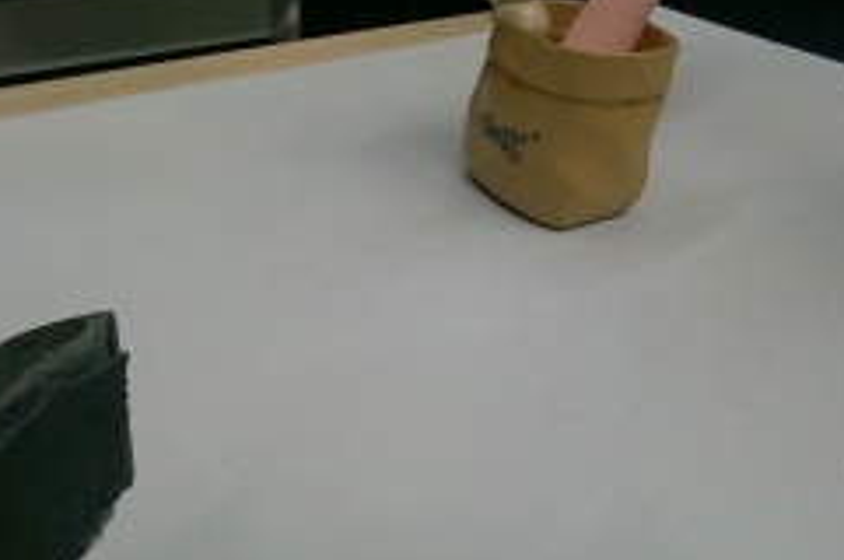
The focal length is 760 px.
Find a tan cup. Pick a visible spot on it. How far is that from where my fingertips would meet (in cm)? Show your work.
Where the fingertips would meet: pixel (499, 333), depth ≈ 11.2 cm
Tan cup: pixel (569, 106), depth ≈ 29.1 cm
Ahead = object depth - fingertip depth = 29.1 - 11.2 = 17.9 cm
Right of the fingertips ≈ 4.4 cm
Down from the fingertips ≈ -7.7 cm
Total distance = √(ahead² + right² + down²) = √(17.9² + 4.4² + (-7.7)²) = 20.0 cm
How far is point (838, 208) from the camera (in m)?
0.375
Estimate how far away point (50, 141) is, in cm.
34.5
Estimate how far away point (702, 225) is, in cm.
34.2
